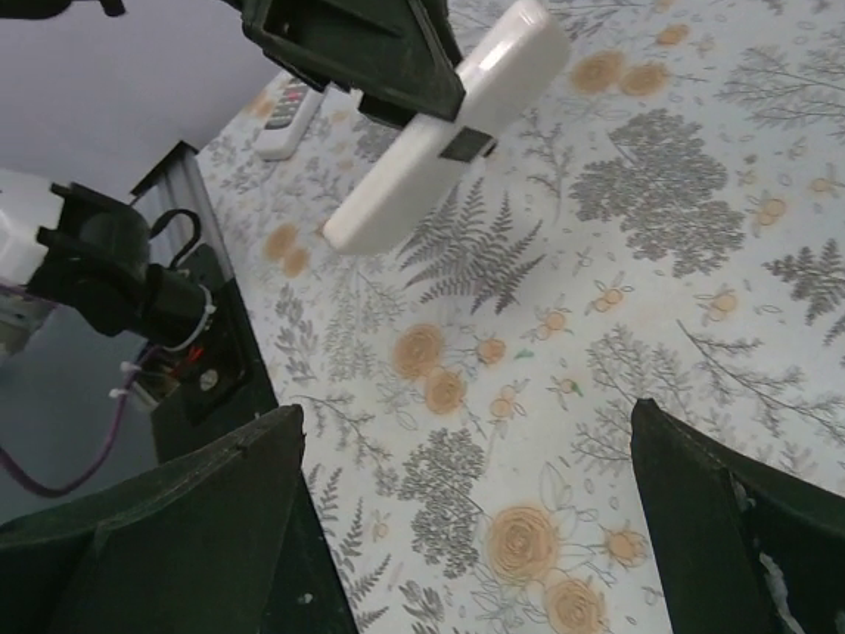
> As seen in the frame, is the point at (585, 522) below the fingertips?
yes
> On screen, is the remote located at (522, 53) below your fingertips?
no
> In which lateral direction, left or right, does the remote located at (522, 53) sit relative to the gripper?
right
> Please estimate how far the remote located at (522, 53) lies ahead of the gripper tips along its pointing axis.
144 mm
